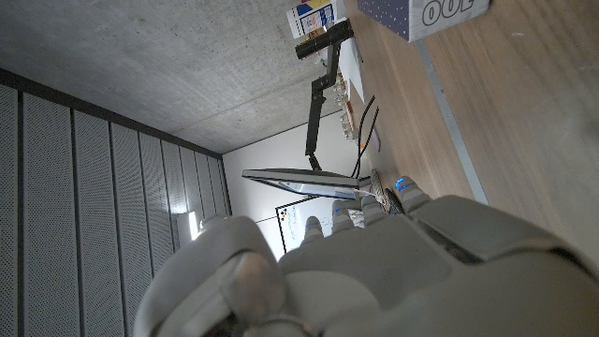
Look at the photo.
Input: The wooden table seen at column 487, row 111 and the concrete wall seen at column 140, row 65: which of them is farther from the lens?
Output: the concrete wall
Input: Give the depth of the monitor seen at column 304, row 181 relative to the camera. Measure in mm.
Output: 606 mm
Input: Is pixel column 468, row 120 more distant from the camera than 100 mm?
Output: yes
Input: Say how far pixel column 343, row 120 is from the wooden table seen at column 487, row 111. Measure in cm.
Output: 146 cm
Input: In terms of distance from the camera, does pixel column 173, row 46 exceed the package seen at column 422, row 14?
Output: yes
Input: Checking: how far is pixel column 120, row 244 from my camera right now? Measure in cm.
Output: 133 cm
